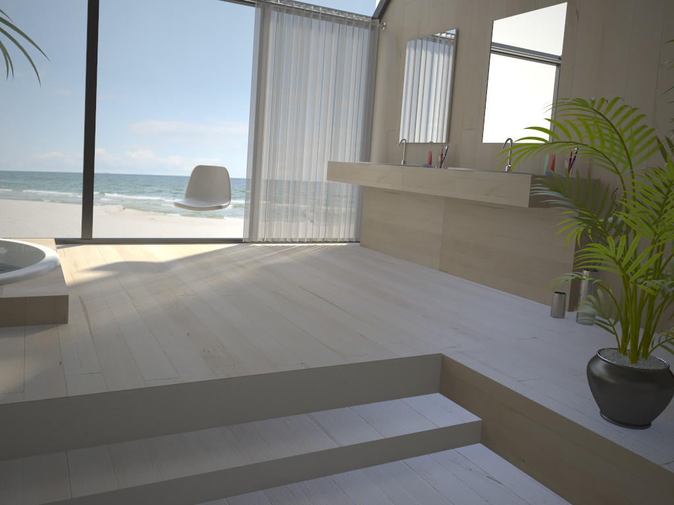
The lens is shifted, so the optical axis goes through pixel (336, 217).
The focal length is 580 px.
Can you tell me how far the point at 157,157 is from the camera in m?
14.5

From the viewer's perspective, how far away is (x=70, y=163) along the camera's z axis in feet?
45.1

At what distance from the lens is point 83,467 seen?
1711 mm

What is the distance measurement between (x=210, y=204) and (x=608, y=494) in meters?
3.40

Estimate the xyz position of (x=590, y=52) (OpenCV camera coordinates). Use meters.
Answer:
(1.49, -0.97, 3.42)

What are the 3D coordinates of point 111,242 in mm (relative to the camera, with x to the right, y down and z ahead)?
(-1787, 196, 4619)

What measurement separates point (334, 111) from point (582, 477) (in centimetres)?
403

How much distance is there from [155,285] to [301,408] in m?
1.50

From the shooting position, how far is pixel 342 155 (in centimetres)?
537

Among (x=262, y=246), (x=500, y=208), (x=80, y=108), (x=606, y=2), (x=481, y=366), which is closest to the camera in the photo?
(x=481, y=366)

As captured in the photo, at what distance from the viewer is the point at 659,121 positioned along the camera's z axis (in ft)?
9.98

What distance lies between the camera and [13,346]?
219cm

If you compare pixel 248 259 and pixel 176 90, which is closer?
pixel 248 259

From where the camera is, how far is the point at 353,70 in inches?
210

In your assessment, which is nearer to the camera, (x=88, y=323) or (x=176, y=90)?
(x=88, y=323)

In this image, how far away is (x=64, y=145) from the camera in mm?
13655

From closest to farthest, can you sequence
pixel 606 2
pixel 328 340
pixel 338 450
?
pixel 338 450, pixel 328 340, pixel 606 2

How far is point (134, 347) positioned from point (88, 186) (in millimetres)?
2623

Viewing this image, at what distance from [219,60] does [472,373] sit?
44.9 ft

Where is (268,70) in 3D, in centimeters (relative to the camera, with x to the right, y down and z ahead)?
(-59, -127, 499)

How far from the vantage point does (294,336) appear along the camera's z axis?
255cm

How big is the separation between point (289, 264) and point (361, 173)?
3.22 feet
